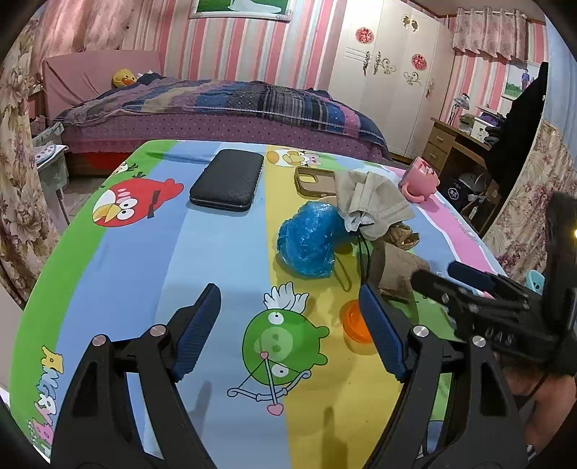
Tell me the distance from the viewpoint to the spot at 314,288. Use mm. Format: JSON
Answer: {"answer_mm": 194}
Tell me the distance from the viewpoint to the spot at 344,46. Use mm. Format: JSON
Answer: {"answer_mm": 1696}
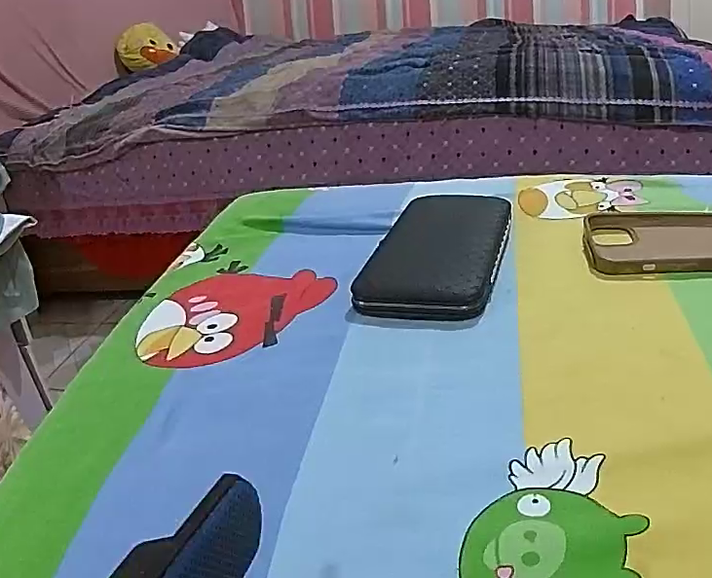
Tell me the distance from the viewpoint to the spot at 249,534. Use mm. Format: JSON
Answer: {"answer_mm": 110}
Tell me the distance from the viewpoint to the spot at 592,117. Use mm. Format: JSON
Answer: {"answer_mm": 1034}
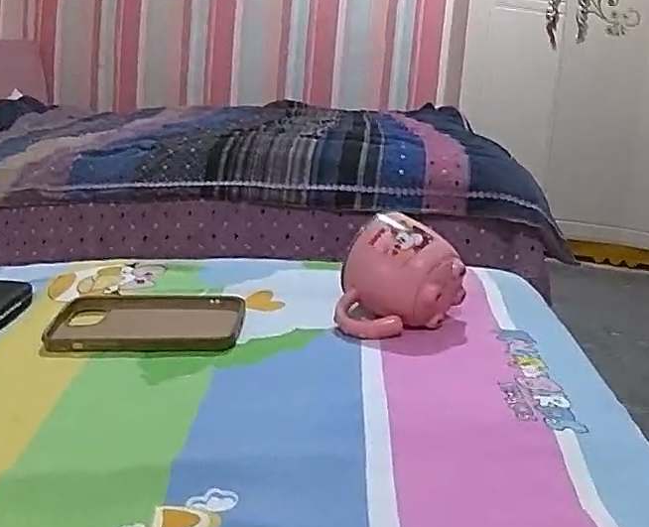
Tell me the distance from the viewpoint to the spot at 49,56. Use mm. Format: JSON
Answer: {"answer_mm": 3079}
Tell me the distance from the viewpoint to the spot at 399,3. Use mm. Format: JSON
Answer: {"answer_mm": 2895}
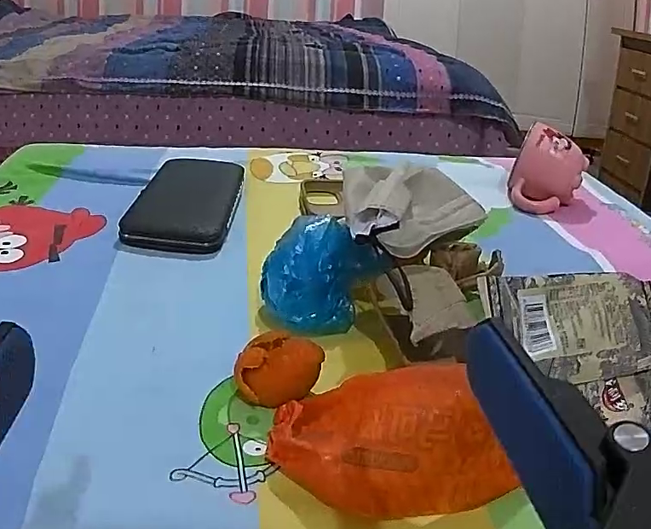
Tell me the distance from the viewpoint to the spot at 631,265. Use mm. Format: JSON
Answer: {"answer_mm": 406}
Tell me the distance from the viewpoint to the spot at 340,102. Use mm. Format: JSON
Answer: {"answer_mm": 1167}
